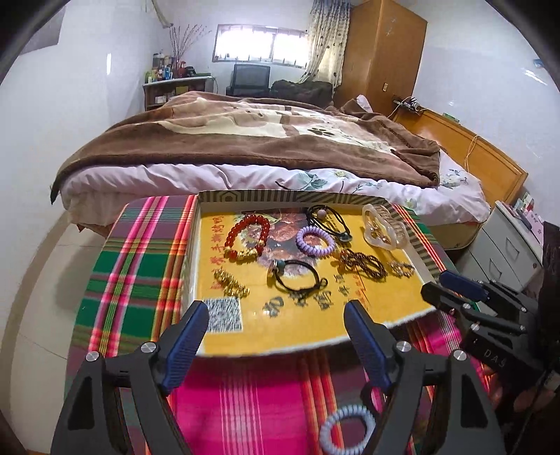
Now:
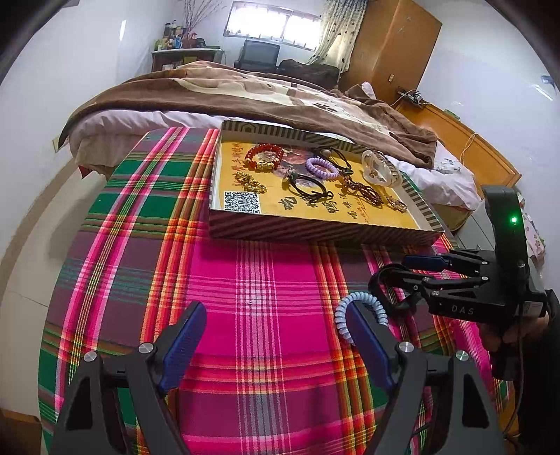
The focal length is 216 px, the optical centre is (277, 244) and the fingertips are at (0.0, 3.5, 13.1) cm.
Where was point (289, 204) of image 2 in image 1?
[275, 308]
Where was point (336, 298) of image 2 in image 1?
[323, 415]
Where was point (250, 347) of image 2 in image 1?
out of view
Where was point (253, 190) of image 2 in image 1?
[234, 294]
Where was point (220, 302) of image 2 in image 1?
[206, 430]
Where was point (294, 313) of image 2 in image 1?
[279, 435]
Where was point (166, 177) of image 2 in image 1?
[143, 279]
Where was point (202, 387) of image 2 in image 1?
out of view
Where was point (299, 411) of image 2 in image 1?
out of view
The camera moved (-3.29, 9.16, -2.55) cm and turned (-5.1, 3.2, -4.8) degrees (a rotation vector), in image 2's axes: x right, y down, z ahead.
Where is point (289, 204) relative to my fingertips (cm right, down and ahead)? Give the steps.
Match in image 1: (275, 308)
Lens distortion: small
Corrected for the turn = (275, 308) rotated by (5.1, -3.2, 4.8) degrees = (259, 287)
Parallax in y = 287 − 204 = 83 px
Pixels from centre = 287 − 244 = 43 px
Depth = (focal length × move down − pixels from centre × move ahead) ÷ parallax = (216 × 9.16 − 43 × (-2.55)) ÷ 83 = (1978.56 − (-109.65)) ÷ 83 = 2088.21 ÷ 83 = 25.2 cm
Right of the camera ≈ 1.5 cm
Down from the camera ≈ -4.8 cm
Offset = (right, down, depth) − fingertips = (1.5, -4.8, 25.2) − (0.0, 3.5, 13.1) = (1.5, -8.3, 12.1) cm
Between the fingers? no
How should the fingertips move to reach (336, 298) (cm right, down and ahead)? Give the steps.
Match in image 1: (323, 415)
Lens distortion: too large to triangulate
Depth ≈ 18.3 cm
Right of the camera ≈ 5.2 cm
Down from the camera ≈ 4.7 cm
Offset = (right, down, depth) − fingertips = (5.2, 4.7, 18.3) − (0.0, 3.5, 13.1) = (5.2, 1.2, 5.2) cm
Between the fingers? no
